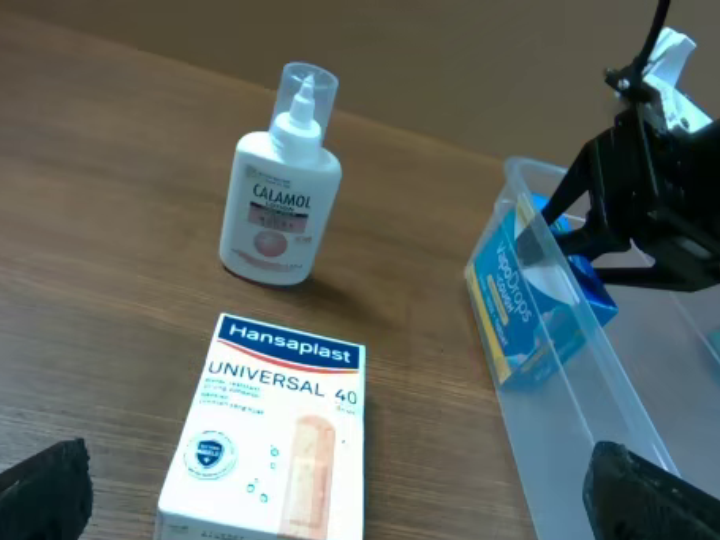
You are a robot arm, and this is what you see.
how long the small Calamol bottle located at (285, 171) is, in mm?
137mm
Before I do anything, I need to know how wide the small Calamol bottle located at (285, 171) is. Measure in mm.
61mm
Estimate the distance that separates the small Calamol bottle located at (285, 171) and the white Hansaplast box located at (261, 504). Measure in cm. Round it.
17cm
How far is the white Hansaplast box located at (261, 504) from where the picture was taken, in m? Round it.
0.20m
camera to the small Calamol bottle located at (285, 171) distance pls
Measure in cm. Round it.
29cm
